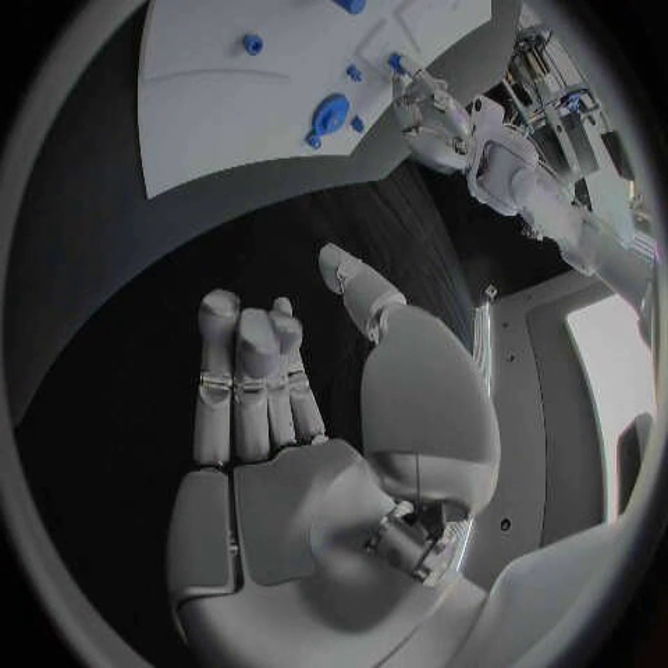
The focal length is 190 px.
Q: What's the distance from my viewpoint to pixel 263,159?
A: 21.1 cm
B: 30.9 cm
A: A
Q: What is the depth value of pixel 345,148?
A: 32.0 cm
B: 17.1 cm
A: A
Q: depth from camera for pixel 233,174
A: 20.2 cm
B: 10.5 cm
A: A
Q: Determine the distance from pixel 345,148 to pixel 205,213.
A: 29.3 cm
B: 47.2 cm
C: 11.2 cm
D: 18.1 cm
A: A
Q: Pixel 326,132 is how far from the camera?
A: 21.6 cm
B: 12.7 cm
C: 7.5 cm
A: A
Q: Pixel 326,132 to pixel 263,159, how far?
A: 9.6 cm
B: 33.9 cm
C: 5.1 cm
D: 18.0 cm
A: A
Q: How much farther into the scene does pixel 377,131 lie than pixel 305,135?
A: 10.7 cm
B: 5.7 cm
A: A
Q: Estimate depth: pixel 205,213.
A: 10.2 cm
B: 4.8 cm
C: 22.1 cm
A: C
